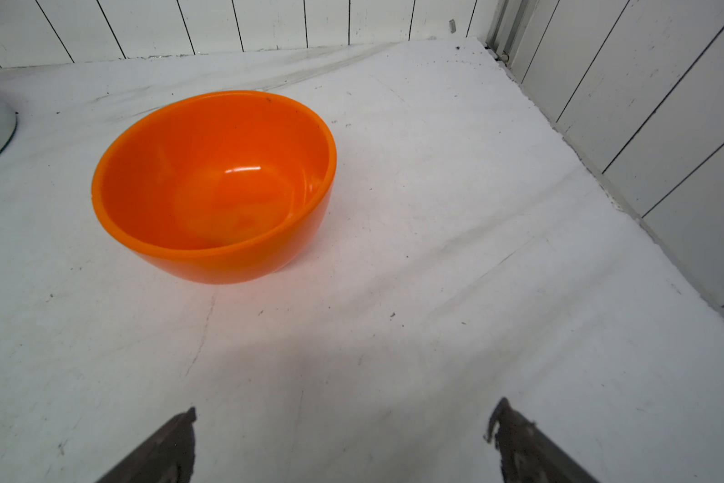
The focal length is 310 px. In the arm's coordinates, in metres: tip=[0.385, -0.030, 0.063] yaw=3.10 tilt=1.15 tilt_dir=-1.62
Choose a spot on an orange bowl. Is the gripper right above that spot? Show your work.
Orange bowl: at (212, 186)
Going straight down, the gripper lands at: (343, 455)
Gap right in the image ≈ -0.082 m
Gap up in the image ≈ 0.127 m
Image right, in the arm's axes = (cos(yaw), sin(yaw)) = (cos(3.10), sin(3.10)) = (-0.999, 0.042)
Image up, in the arm's axes = (-sin(yaw), cos(yaw)) = (-0.042, -0.999)
Move = gap right · image right + gap up · image up = -0.082 · (-0.999, 0.042) + 0.127 · (-0.042, -0.999) = (0.077, -0.130) m
New position = tip + move = (0.385, -0.030) + (0.077, -0.130) = (0.462, -0.160) m
Length of the move = √(0.077² + (-0.130)²) = 0.151 m
Lined up (within 0.02 m)? 0.151 ≥ 0.02, so no
